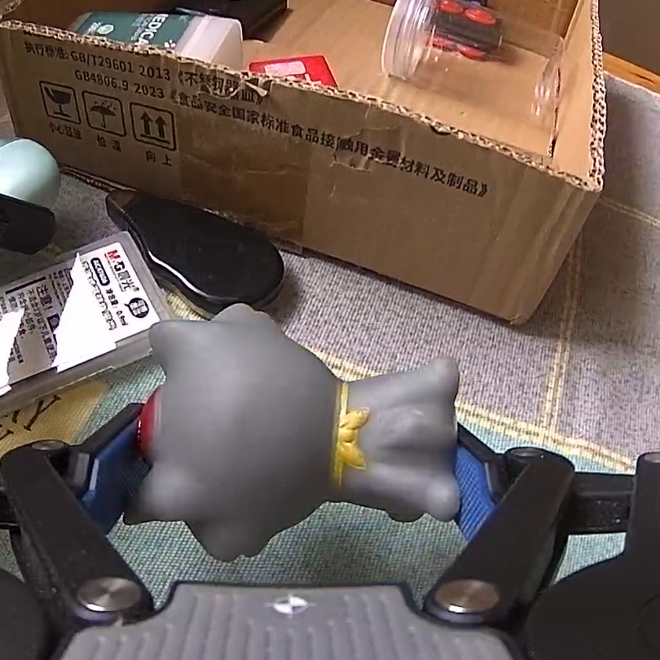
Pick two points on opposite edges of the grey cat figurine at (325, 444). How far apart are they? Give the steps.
True size ≈ 6.5 cm
Edges: (140, 420), (453, 461)
Size in the image = √((453 - 140)² + (461 - 420)²) = 316 px
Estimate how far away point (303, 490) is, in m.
0.115
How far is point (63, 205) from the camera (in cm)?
26.6
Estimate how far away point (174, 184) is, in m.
0.251
